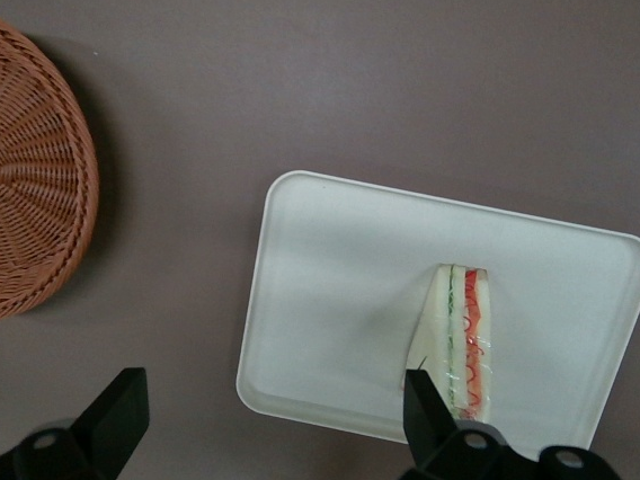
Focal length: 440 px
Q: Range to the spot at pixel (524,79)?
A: Looks like 39.9 centimeters.
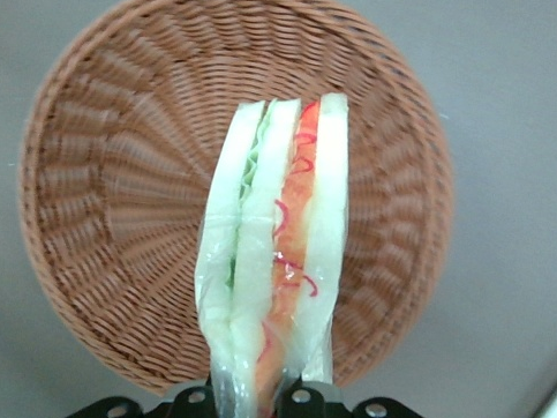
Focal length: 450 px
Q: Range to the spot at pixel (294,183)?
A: Looks like 16.0 centimeters.
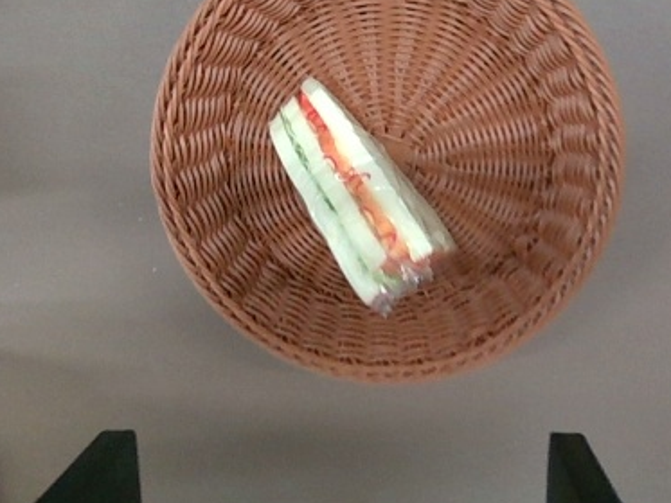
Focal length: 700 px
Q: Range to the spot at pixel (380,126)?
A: Looks like 45.5 centimeters.
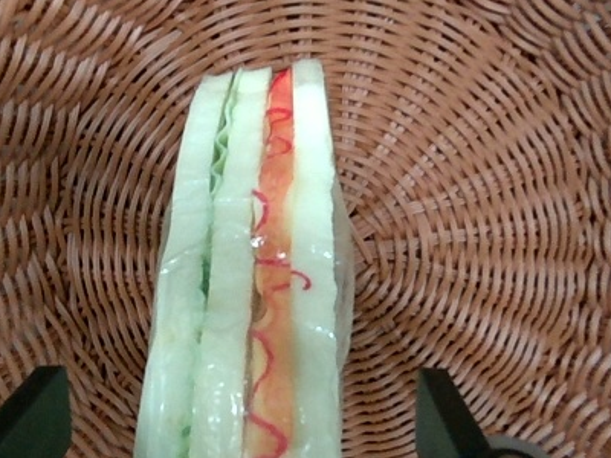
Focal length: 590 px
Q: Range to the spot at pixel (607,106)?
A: Looks like 21.6 centimeters.
